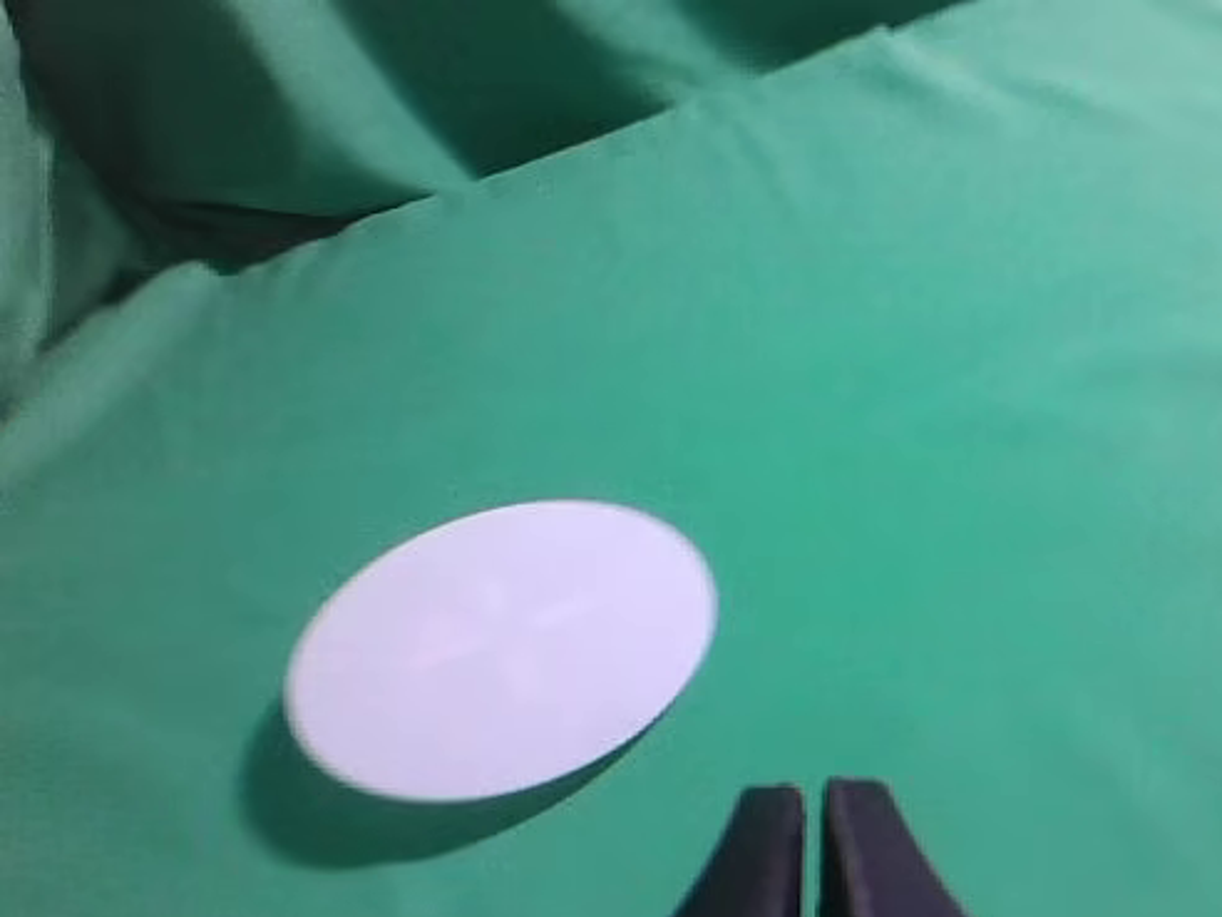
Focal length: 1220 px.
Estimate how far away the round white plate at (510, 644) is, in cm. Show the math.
True span ≈ 11.7 cm
Edge pixels: (289, 722), (711, 581)
Span in the image = √((711 − 289)² + (722 − 581)²) = 445 px
Distance = focal length × true span ÷ span in the image = 1220 × 11.7 ÷ 445 = 32.1 cm
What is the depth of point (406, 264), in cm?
59.1
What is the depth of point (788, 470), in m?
0.380
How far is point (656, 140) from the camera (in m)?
0.639
